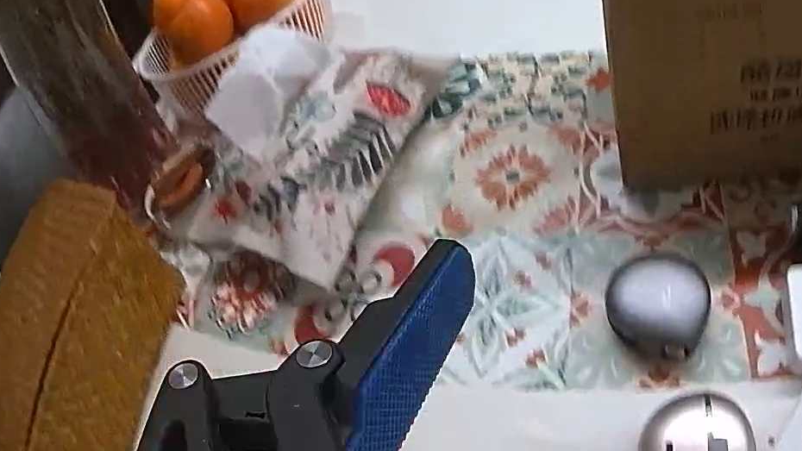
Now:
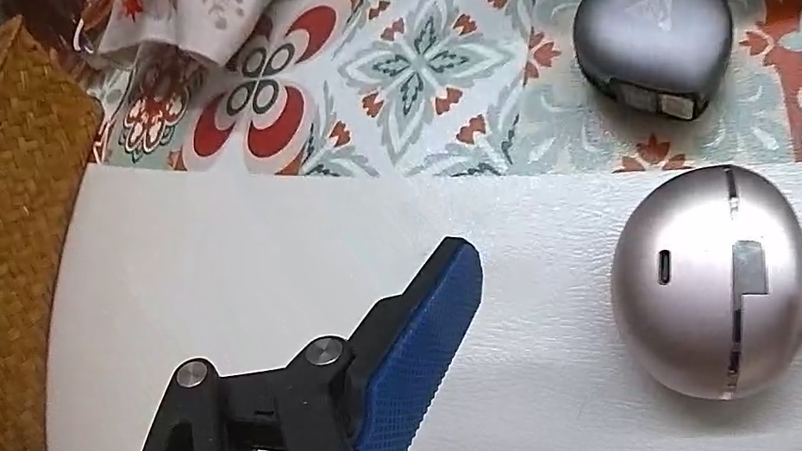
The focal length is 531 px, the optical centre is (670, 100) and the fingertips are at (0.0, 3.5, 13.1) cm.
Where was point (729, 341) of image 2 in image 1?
out of view
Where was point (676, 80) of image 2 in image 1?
[674, 336]
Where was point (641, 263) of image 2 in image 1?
[654, 450]
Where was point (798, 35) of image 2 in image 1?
[757, 293]
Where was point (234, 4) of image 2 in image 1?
[334, 241]
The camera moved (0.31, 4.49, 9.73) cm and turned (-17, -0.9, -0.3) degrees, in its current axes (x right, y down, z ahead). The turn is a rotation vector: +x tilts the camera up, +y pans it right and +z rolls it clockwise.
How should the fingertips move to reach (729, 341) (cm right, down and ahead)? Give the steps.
In image 1: out of view, so can't triangulate
Depth by eye ≈ 11.3 cm
Right of the camera ≈ 1.3 cm
Down from the camera ≈ 5.6 cm
From the fingertips = (right, down, depth) − fingertips = (1.3, 5.6, 11.3) − (0.0, 3.5, 13.1) = (1.3, 2.1, -1.8) cm
Would closing now pinch that exact spot? maybe
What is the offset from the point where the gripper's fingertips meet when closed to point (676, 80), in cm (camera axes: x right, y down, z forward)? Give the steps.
In image 1: (674, 336)
Lens distortion: too large to triangulate
Depth by eye ≈ 15.7 cm
Right of the camera = (x − centre x) × depth ÷ focal length = (676 − 670) × 15.7 ÷ 531 = 0.2 cm
Down from the camera = (y − centre y) × depth ÷ focal length = (80 − 100) × 15.7 ÷ 531 = -0.6 cm
From the fingertips = (right, down, depth) − fingertips = (0.2, -0.6, 15.7) − (0.0, 3.5, 13.1) = (0.2, -4.1, 2.6) cm
Would closing now pinch that exact spot? no
